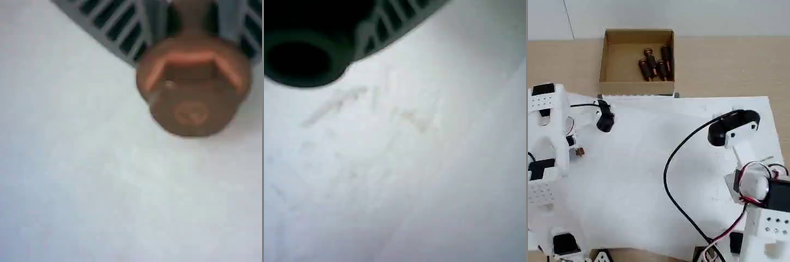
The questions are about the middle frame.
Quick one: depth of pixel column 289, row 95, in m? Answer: Approx. 0.211 m
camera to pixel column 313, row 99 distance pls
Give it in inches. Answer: Approx. 8.4 in
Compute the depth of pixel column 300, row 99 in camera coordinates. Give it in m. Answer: Approx. 0.212 m
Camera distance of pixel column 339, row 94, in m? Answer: Approx. 0.215 m
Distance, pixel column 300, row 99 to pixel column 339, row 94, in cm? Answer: Approx. 3.3 cm
